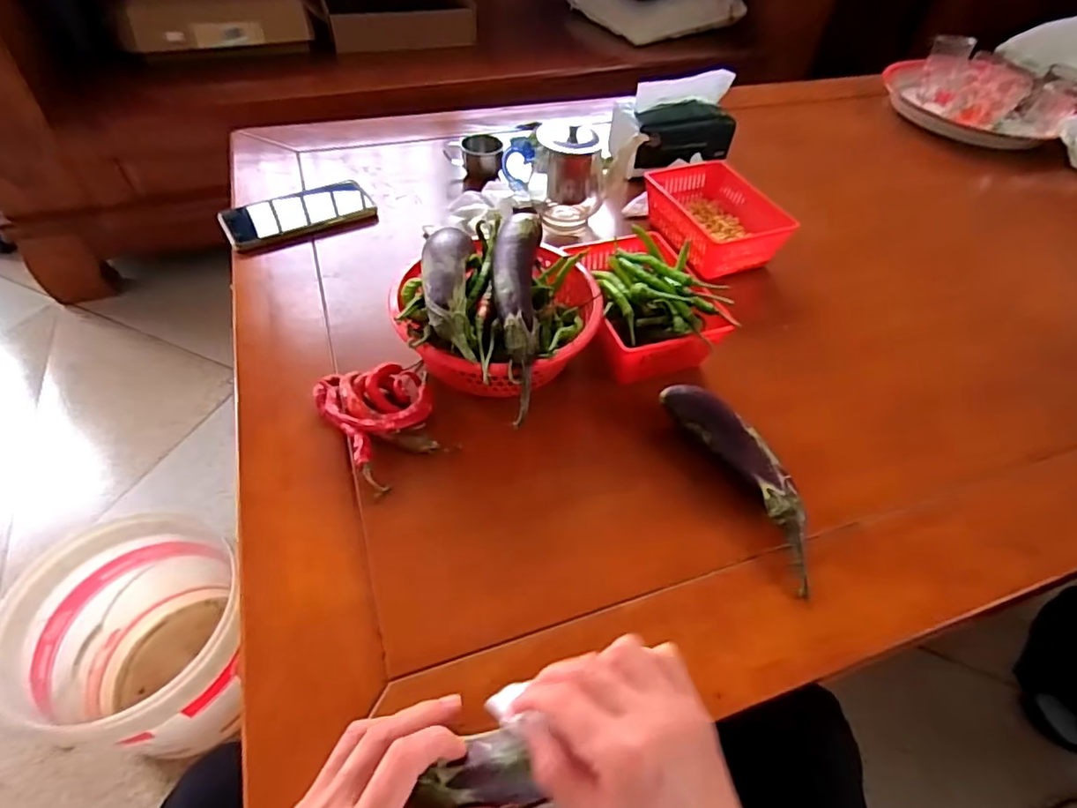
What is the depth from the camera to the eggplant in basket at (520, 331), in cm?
46.0
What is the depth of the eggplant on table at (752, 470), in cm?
45.0
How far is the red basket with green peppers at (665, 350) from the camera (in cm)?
53.8
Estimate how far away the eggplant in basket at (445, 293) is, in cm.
45.9
